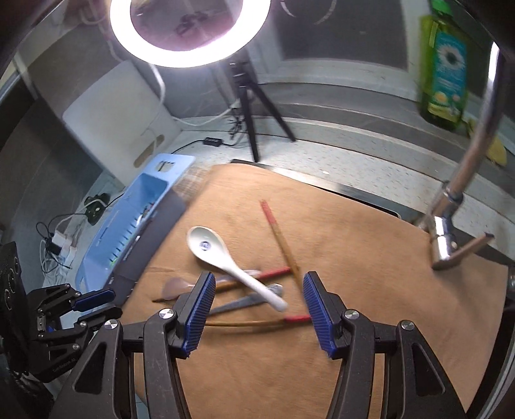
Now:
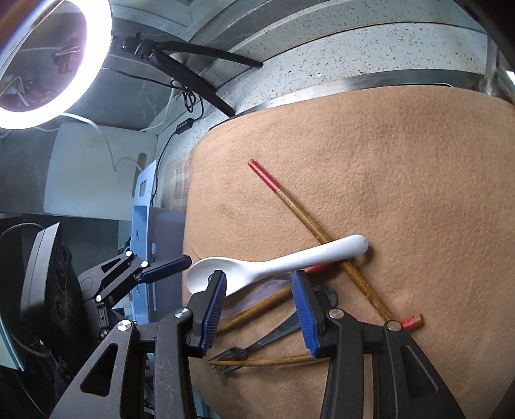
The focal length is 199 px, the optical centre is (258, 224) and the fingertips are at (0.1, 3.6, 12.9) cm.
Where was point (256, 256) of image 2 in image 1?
[239, 253]
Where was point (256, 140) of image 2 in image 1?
[272, 191]
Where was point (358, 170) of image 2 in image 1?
[319, 233]
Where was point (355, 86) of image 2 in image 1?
[341, 191]
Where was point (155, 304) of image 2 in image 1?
[126, 257]
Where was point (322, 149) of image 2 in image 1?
[306, 215]
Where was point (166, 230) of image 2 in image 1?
[169, 208]
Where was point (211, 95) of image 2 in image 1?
[252, 137]
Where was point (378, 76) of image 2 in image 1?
[358, 192]
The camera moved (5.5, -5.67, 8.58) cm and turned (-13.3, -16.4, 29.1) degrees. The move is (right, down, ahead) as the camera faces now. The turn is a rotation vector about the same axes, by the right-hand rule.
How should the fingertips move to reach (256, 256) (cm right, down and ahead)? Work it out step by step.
In image 1: (239, 253)
Lens distortion: small
With the camera's turn undone = (239, 253) rotated by (13.3, 16.4, -29.1) degrees = (299, 199)
Shift in y = 199 - 256 = -57 px
Pixels from centre = 199 - 224 = -25 px
Depth = (focal length * move down - pixels from centre * move ahead) / shift = (199 * (-5.67) - (-25) * 8.58) / (-57) = (-1128.33 - (-214.5)) / (-57) = -913.83 / (-57) = 16.0 cm
Right of the camera = (x - centre x) * depth / focal length = (256 - 258) * 16.0 / 199 = -0.2 cm
Down from the camera = (y - centre y) * depth / focal length = (256 - 224) * 16.0 / 199 = 2.6 cm
From the fingertips = (right, down, depth) - fingertips = (-0.2, 2.6, 16.0) - (0.1, 3.6, 12.9) = (-0.3, -1.0, 3.1) cm
Between the fingers? no
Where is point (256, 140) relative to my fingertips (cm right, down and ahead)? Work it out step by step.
In image 1: (272, 191)
Lens distortion: small
With the camera's turn undone = (272, 191) rotated by (13.3, 16.4, -29.1) degrees = (300, 121)
Shift in x = 300 - 256 = 44 px
Pixels from centre = 300 - 258 = 42 px
Depth = (focal length * move right - pixels from centre * move ahead) / shift = (199 * 5.5 - 42 * 8.58) / 44 = (1094.5 - 360.36) / 44 = 734.14 / 44 = 16.7 cm
Right of the camera ~ -0.2 cm
Down from the camera ~ -7.4 cm
From the fingertips = (right, down, depth) - fingertips = (-0.2, -7.4, 16.7) - (0.1, 3.6, 12.9) = (-0.3, -11.0, 3.8) cm
Between the fingers? no
